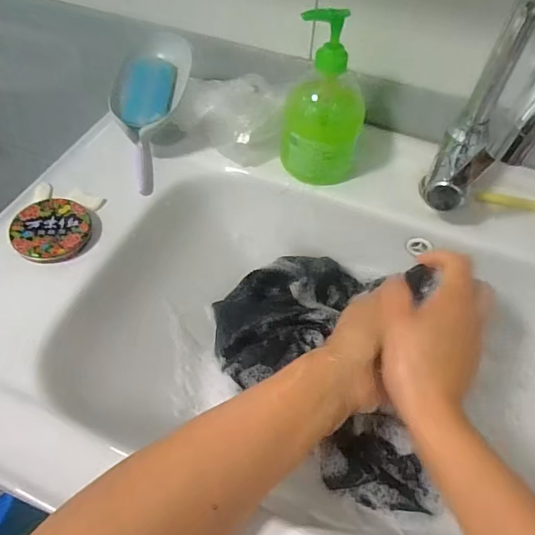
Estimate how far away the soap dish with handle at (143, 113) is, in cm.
50.4
